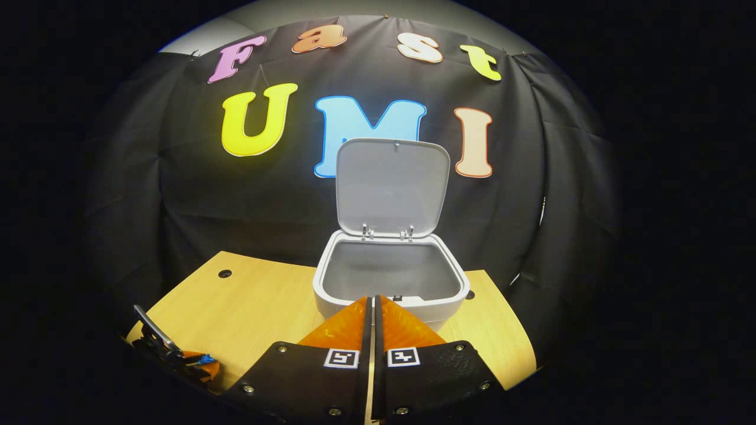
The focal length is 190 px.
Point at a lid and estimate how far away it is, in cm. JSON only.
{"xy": [392, 170], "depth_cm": 28.9}
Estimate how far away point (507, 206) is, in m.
0.644
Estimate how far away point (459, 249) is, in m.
0.692
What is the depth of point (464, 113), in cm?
51.3
